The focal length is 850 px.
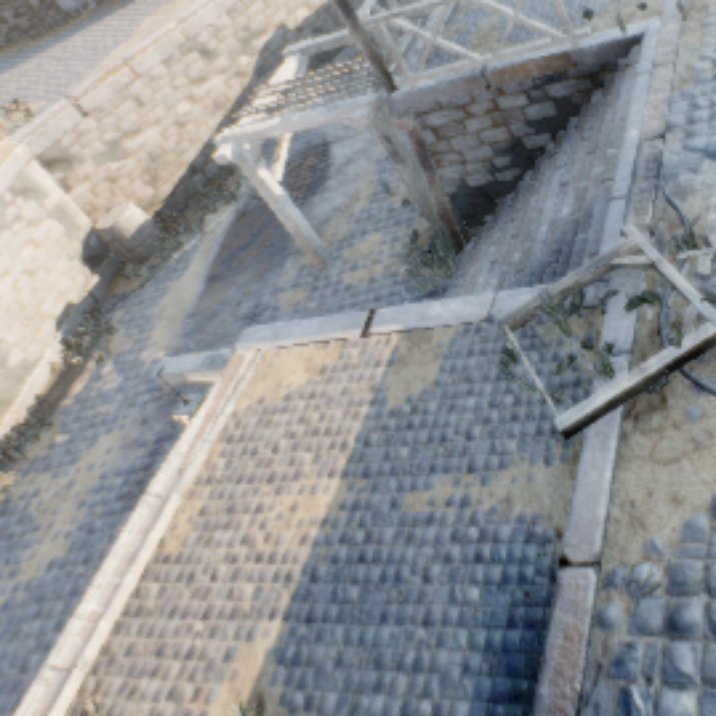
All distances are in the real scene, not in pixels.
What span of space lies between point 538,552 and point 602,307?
2.25 meters

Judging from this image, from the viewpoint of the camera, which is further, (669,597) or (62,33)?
(62,33)

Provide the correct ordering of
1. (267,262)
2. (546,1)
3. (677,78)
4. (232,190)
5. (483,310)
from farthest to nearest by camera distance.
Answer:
(232,190) > (267,262) > (546,1) > (677,78) > (483,310)

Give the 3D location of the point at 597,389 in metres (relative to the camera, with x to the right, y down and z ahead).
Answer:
(1.88, 0.25, 6.52)

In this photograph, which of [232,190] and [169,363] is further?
[232,190]

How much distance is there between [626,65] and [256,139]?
6.66 m

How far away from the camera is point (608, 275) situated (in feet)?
24.0

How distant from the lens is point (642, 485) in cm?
585

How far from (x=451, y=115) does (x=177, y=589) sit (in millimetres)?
7370

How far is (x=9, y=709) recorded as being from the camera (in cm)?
1306

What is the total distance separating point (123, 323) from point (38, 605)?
20.5ft

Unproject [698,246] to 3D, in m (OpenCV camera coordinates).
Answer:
(2.97, -0.96, 6.97)

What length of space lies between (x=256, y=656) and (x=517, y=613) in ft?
6.70

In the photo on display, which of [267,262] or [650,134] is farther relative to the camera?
[267,262]

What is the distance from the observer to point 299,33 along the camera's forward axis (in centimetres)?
2193

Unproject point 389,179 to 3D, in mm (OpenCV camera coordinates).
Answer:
(706, -3683, 17364)

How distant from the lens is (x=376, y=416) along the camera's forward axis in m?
7.85

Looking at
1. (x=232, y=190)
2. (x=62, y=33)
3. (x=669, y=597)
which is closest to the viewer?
(x=669, y=597)

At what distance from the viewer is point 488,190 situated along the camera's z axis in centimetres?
1300

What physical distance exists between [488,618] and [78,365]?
14.1 metres

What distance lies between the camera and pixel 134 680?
740 cm

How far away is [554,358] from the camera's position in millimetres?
7111

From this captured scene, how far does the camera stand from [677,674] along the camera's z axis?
16.3 ft
